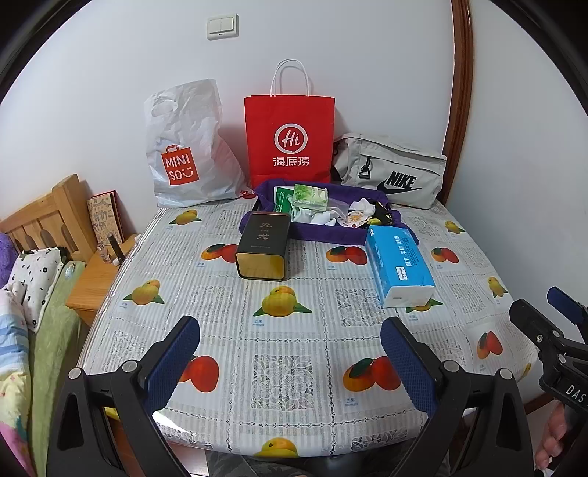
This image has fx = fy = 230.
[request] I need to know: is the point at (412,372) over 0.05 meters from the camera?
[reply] yes
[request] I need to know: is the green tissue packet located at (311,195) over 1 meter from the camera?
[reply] no
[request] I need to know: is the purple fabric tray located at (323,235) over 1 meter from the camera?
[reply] no
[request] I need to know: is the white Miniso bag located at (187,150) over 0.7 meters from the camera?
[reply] no
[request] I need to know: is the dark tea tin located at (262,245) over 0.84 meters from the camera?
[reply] no
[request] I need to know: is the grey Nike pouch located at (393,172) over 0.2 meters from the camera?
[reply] yes
